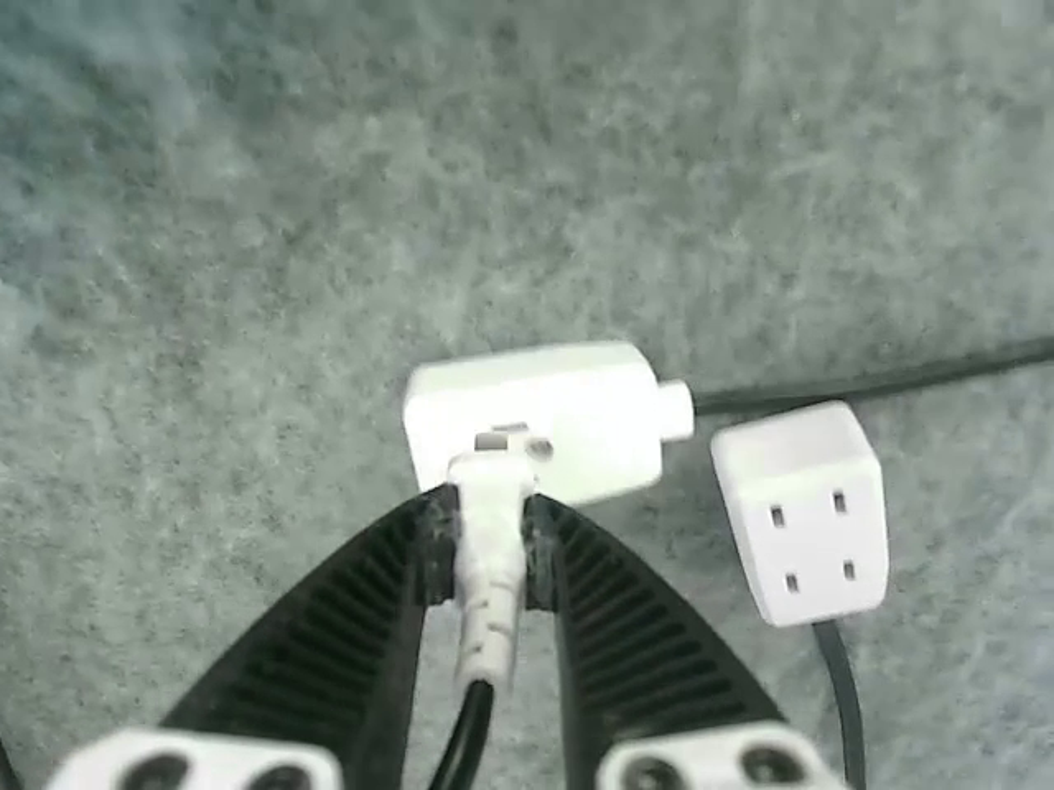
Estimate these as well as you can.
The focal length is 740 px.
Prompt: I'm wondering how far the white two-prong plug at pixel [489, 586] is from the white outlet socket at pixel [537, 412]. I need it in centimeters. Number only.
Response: 4

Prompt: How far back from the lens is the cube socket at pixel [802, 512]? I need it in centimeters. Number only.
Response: 15

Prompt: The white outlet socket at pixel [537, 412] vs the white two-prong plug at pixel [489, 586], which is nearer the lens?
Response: white two-prong plug

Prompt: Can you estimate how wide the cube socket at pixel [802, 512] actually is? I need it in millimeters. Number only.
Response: 30

